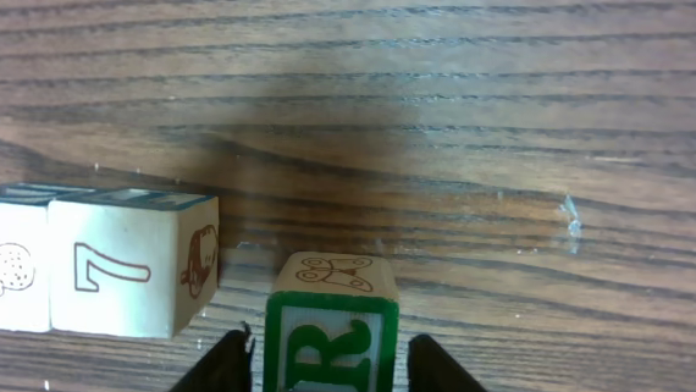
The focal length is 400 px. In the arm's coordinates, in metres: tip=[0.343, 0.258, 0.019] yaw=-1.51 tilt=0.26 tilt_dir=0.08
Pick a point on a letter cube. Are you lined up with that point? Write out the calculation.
Letter cube: pixel (136, 236)
Where the gripper would land: (338, 353)
Offset right in the image: about -0.045 m
Offset up in the image: about 0.029 m
Image right, in the arm's axes = (cos(yaw), sin(yaw)) = (cos(-1.51), sin(-1.51)) = (0.061, -0.998)
Image up, in the arm's axes = (-sin(yaw), cos(yaw)) = (0.998, 0.061)
Move = offset right * image right + offset up * image up = -0.045 * (0.061, -0.998) + 0.029 * (0.998, 0.061) = (0.026, 0.047) m
Goal = tip + move = (0.343, 0.258) + (0.026, 0.047) = (0.369, 0.305) m
Distance to move = sqrt(0.026^2 + 0.047^2) = 0.054 m
Lined up (within 0.02 m)? 0.054 >= 0.02, so no
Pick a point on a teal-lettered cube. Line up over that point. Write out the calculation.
Teal-lettered cube: pixel (333, 308)
Where the gripper would land: (338, 353)
Offset right in the image: about -0.001 m
Offset up in the image: about 0.016 m
Image right, in the arm's axes = (cos(yaw), sin(yaw)) = (cos(-1.51), sin(-1.51)) = (0.061, -0.998)
Image up, in the arm's axes = (-sin(yaw), cos(yaw)) = (0.998, 0.061)
Move = offset right * image right + offset up * image up = -0.001 * (0.061, -0.998) + 0.016 * (0.998, 0.061) = (0.016, 0.002) m
Goal = tip + move = (0.343, 0.258) + (0.016, 0.002) = (0.359, 0.260) m
Distance to move = sqrt(0.016^2 + 0.002^2) = 0.016 m
Lined up to begin with (within 0.02 m)? 0.016 < 0.02, so yes
